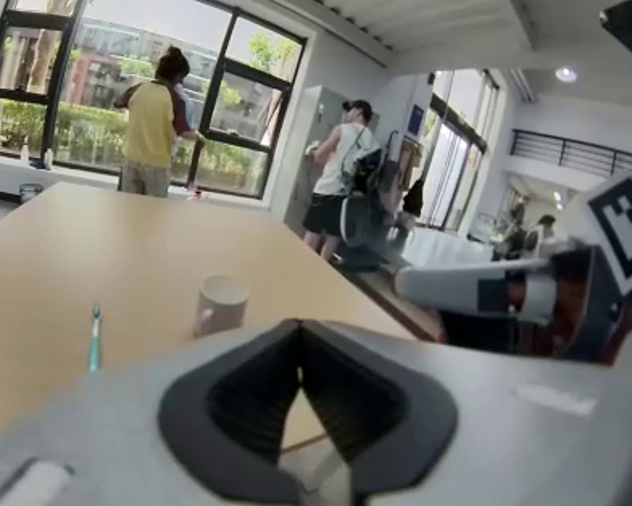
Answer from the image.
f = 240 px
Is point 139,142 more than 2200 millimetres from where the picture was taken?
No.
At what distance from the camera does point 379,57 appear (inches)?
About 93.1 inches.
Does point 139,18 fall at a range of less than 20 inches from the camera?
No.
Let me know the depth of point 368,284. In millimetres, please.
About 2279 millimetres.
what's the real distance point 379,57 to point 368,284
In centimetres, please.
About 267.8 centimetres.
